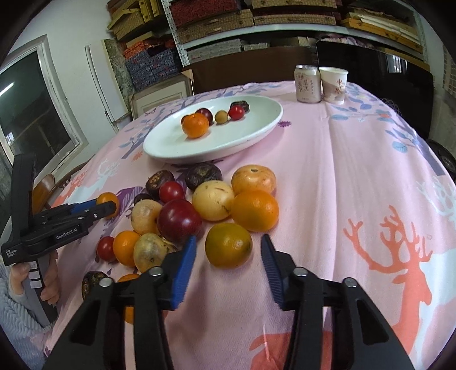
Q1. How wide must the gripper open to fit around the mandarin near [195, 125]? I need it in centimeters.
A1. Side to side, the width of the mandarin near [195, 125] is about 4.7 centimeters.

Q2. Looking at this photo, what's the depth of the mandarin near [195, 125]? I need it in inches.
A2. From the viewpoint of this photo, the mandarin near [195, 125] is 10.8 inches away.

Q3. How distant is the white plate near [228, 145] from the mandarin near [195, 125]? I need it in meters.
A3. Straight-line distance, the mandarin near [195, 125] to the white plate near [228, 145]: 0.109 meters.

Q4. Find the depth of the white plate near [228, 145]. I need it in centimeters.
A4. In this image, the depth of the white plate near [228, 145] is roughly 19.9 centimeters.

